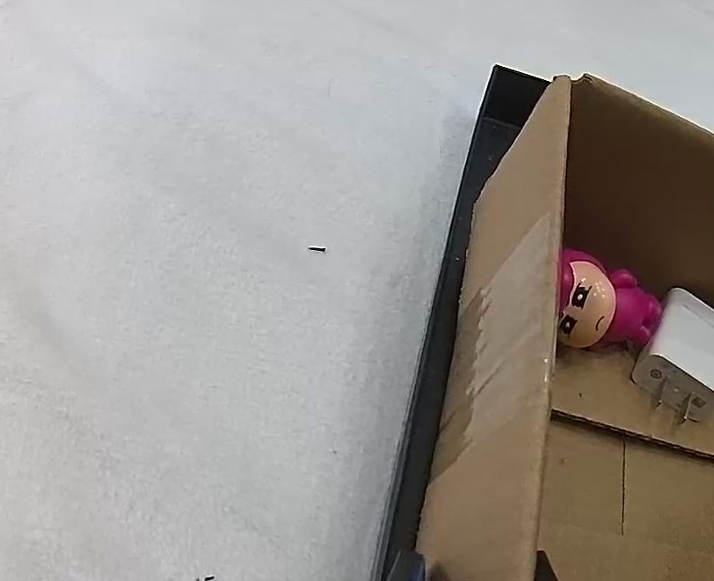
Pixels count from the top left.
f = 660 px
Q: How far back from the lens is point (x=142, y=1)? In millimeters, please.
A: 403 mm
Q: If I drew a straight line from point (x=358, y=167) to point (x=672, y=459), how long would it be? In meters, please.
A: 0.198 m
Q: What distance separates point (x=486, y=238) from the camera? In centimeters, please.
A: 20.6 cm
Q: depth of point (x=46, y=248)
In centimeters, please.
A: 26.7 cm
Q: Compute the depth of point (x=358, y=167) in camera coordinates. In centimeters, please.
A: 32.0 cm
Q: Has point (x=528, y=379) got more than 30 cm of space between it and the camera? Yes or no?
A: No
